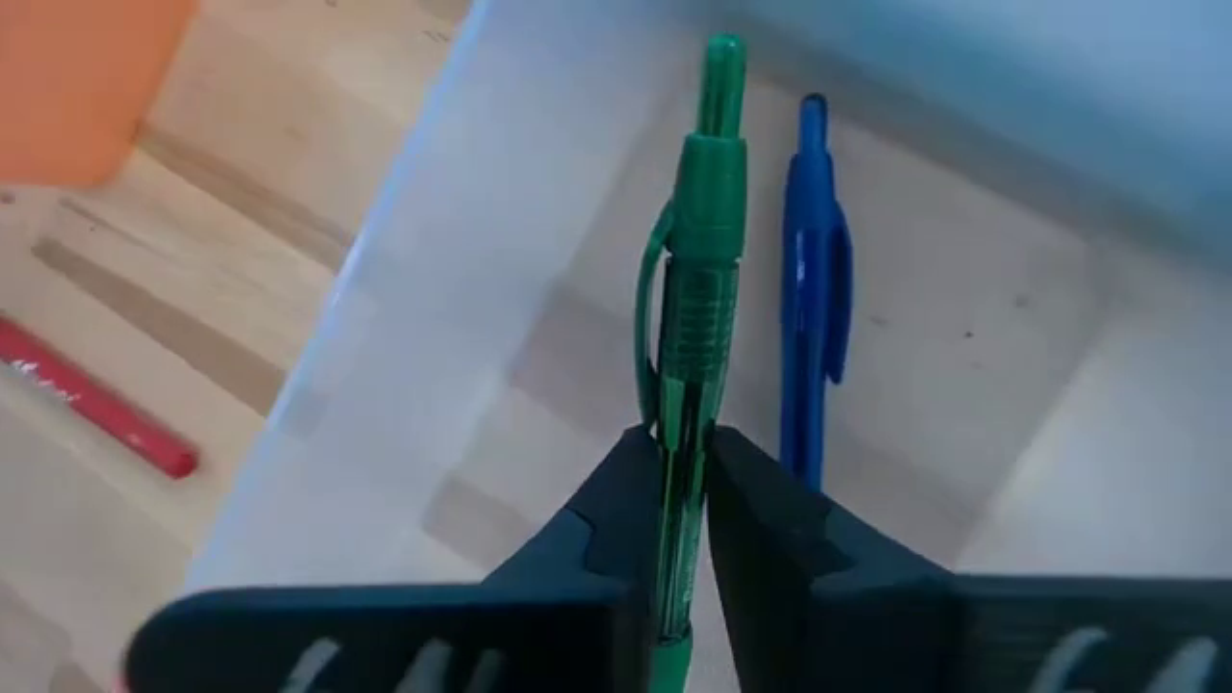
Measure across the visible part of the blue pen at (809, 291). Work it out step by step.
Actual size ≈ 1.4 cm
Endpoints: (783, 291), (852, 293)
Size in pixels = √((852 − 783)² + (293 − 291)²) = 69 px
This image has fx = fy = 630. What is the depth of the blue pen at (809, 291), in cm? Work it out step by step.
Distance = focal length × actual size / size in pixels = 630 × 1.4 / 69 = 12.8 cm
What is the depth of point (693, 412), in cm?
10.0
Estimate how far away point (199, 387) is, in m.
0.172
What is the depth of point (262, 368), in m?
0.168
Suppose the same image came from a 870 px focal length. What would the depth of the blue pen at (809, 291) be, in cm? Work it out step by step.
Distance = focal length × actual size / size in pixels = 870 × 1.4 / 69 = 17.7 cm
